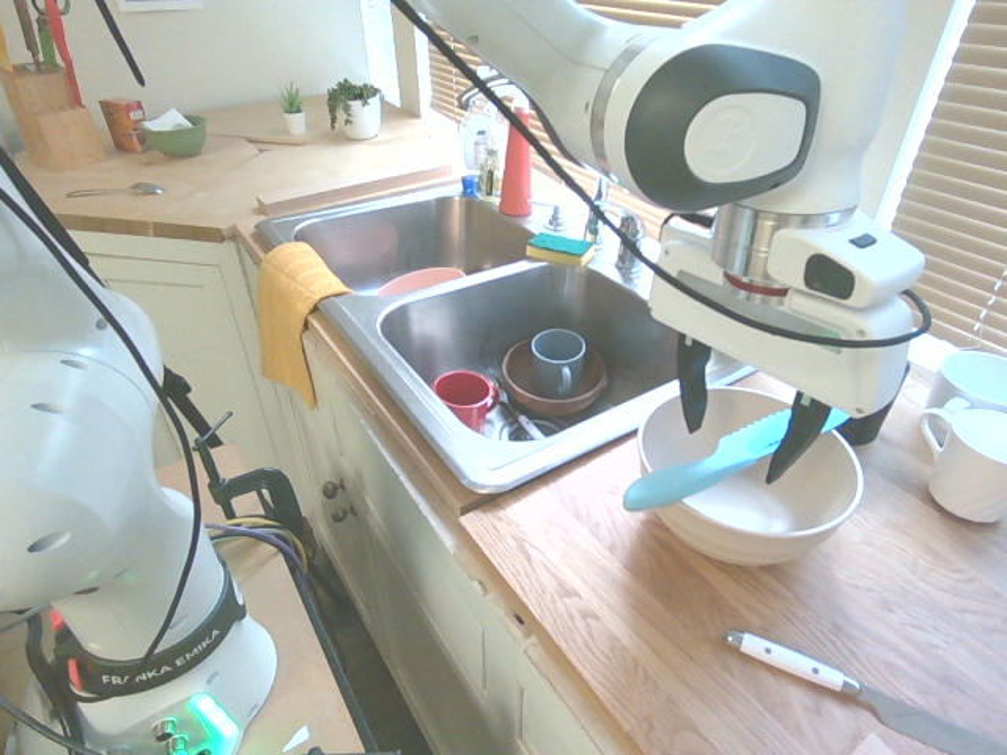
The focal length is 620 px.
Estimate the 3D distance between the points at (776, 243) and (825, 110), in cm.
7.7
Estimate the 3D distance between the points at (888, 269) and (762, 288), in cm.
7.7
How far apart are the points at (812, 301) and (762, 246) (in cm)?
4.7
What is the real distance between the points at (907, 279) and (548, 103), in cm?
24.7
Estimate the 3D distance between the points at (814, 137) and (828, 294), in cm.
9.7
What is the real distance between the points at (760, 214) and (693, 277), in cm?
10.1
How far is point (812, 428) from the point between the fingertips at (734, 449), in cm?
7.9
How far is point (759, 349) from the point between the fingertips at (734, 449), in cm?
11.2
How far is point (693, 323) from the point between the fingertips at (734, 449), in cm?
11.8
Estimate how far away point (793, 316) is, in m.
0.418
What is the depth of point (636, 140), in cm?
32.3
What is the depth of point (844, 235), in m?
0.375
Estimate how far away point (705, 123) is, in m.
0.312
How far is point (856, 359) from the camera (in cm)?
38.7
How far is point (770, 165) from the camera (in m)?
0.330
